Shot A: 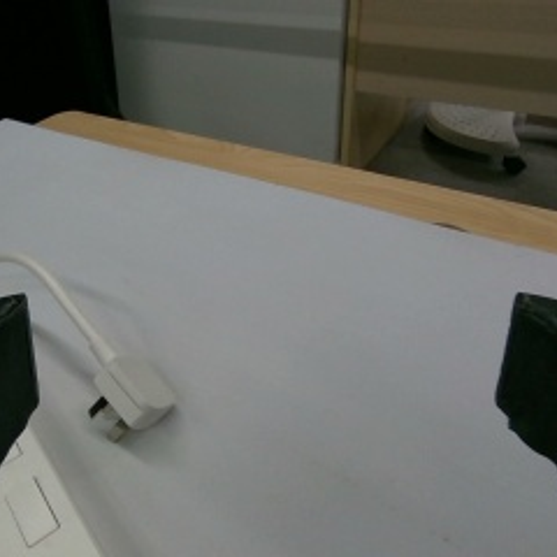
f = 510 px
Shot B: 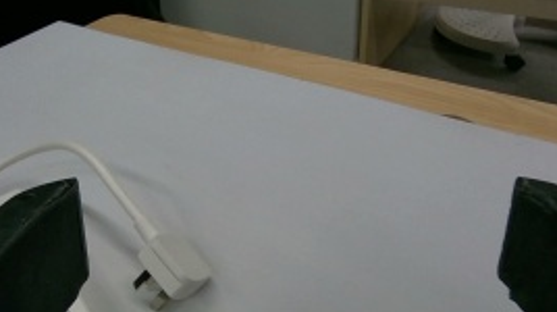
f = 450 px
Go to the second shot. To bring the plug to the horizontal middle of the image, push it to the right.
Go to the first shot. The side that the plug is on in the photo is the left.
